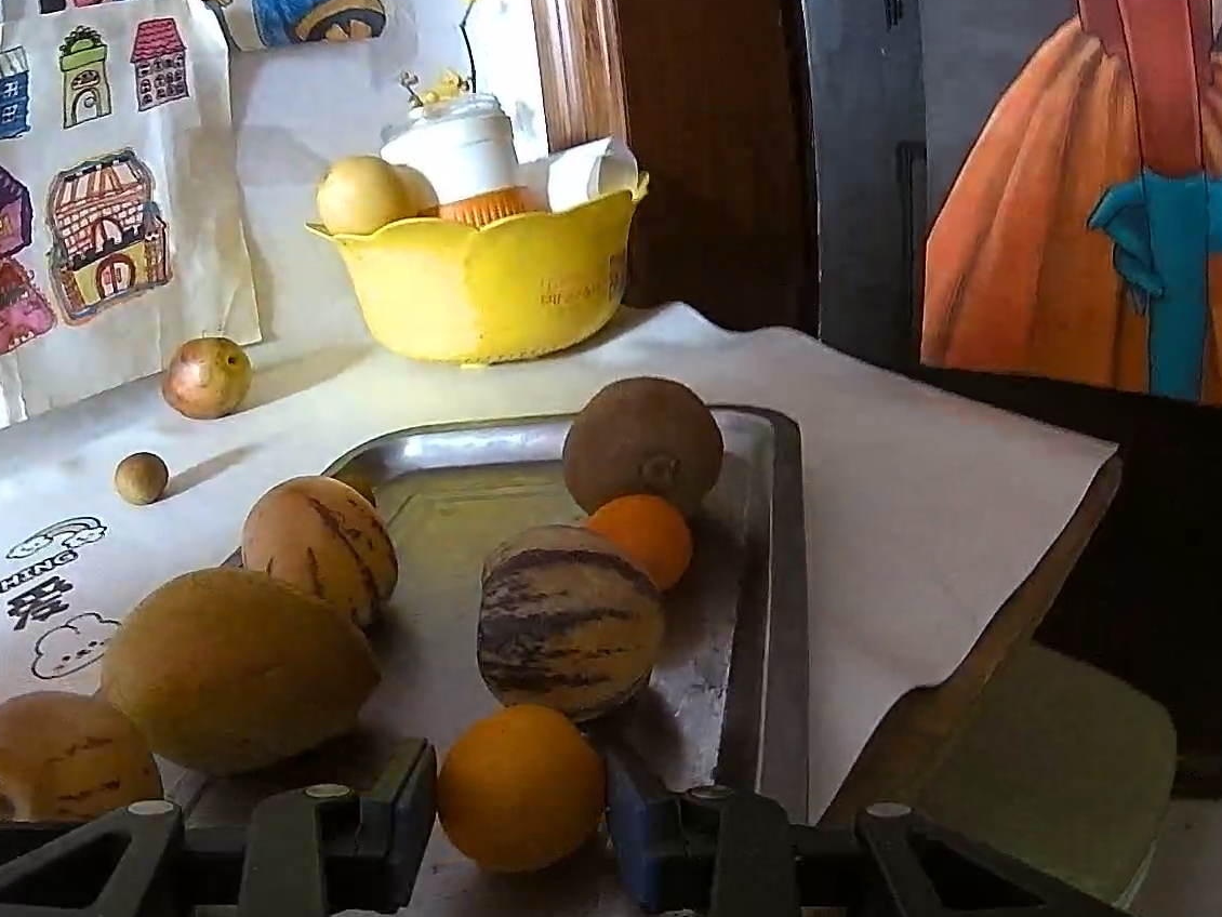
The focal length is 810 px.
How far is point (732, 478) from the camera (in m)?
0.30
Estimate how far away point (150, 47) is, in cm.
40.0
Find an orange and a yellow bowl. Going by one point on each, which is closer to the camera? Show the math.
Orange: at (519, 783), depth ≈ 13.2 cm
Yellow bowl: at (525, 286), depth ≈ 43.0 cm
Depths: 13.2 < 43.0
Closer to the camera: orange
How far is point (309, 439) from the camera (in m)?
0.42
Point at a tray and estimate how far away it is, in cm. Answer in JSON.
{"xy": [724, 705], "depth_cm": 19.5}
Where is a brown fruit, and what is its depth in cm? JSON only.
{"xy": [51, 754], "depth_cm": 14.8}
